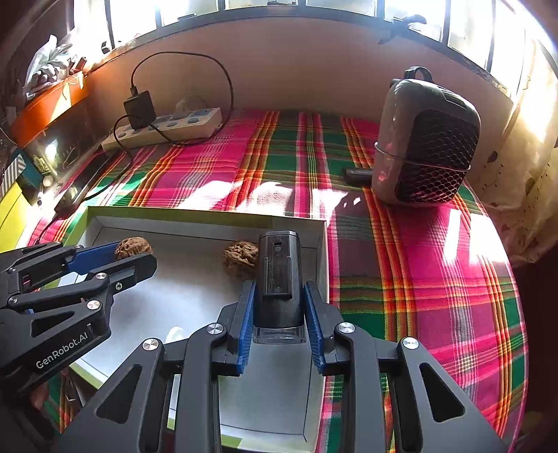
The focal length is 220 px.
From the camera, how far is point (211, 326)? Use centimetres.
I'd estimate 8.0 centimetres.

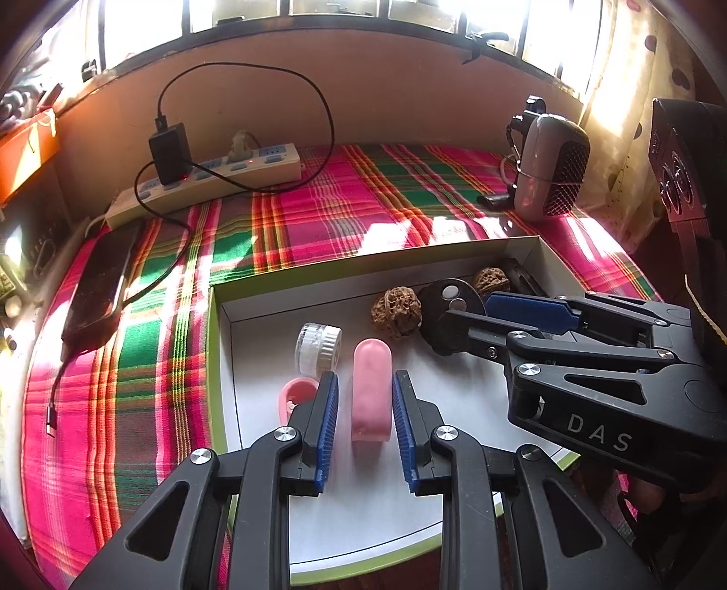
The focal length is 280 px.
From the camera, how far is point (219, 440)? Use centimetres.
I'd estimate 9.3 centimetres.

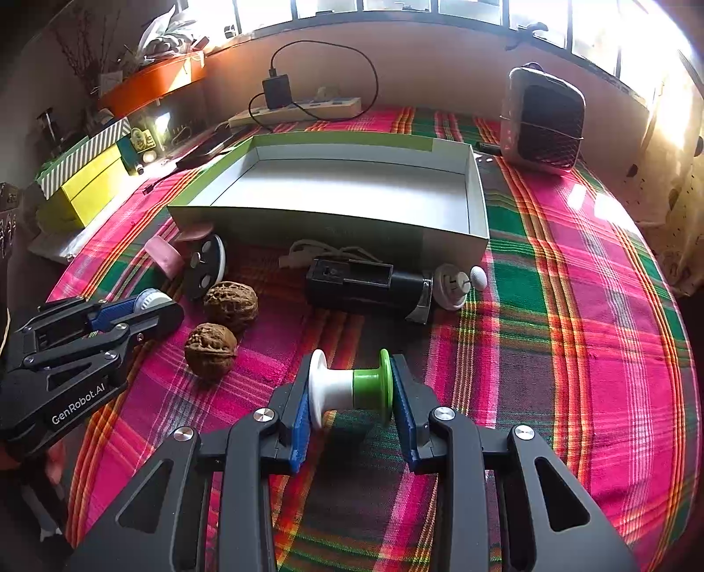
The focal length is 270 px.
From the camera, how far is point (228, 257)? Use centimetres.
I'd estimate 18.6 centimetres.

